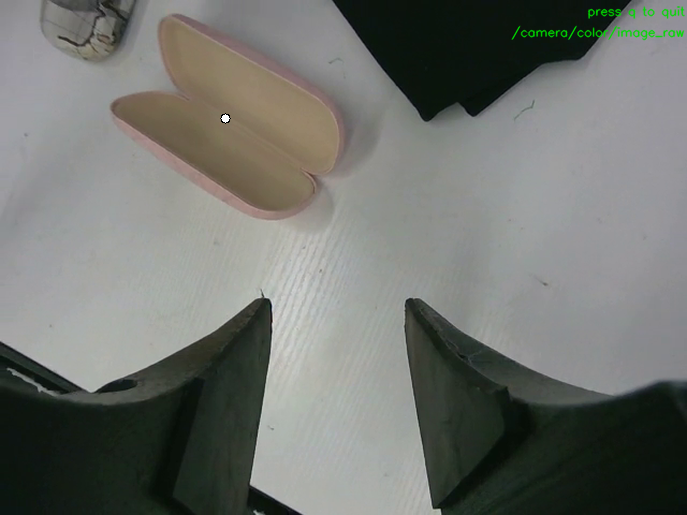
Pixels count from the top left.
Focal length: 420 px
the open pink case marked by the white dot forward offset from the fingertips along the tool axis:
20.0 centimeters
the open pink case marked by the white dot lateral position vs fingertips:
8.6 centimeters left
